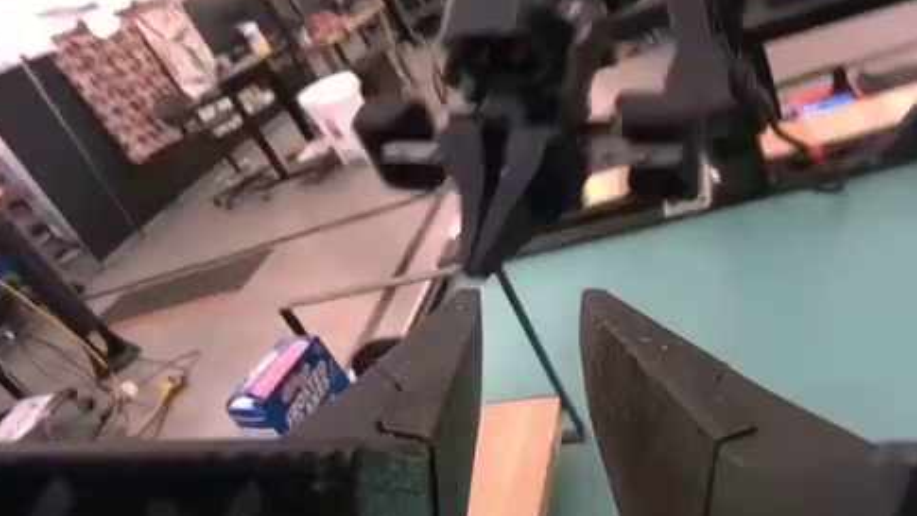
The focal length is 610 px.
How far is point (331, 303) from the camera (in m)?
2.84
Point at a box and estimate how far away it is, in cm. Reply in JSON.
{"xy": [295, 380], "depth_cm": 44.1}
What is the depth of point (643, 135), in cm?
29.5
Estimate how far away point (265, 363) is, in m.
0.45
